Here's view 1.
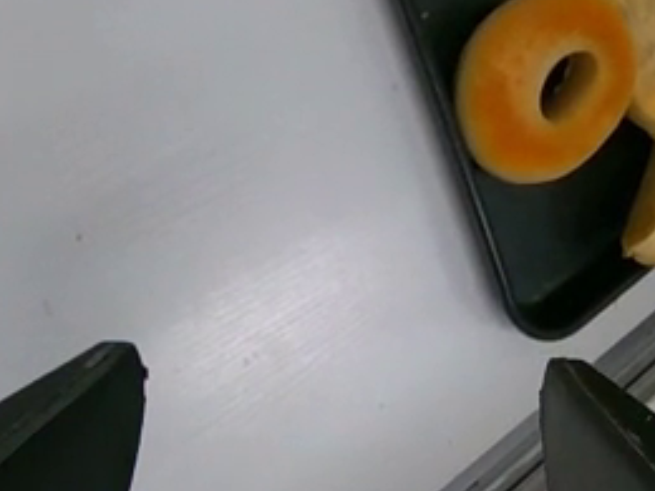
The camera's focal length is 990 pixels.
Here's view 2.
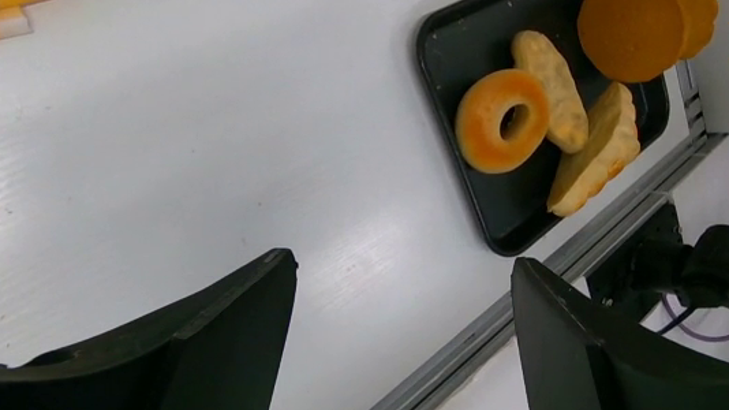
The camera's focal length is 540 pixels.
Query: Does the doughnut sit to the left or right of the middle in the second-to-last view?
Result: right
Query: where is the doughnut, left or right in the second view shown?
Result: right
